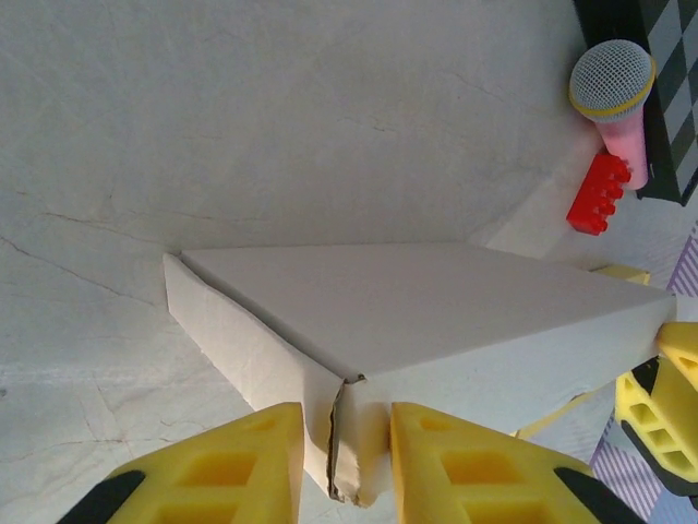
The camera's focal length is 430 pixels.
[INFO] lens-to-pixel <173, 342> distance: 19.7 centimeters
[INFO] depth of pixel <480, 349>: 11.0 centimeters
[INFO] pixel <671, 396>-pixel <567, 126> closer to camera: Pixel <671, 396>
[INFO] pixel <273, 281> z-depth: 15.2 centimeters
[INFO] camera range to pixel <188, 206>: 18.3 centimeters
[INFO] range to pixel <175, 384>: 20.4 centimeters
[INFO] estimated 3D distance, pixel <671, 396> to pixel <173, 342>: 23.8 centimeters
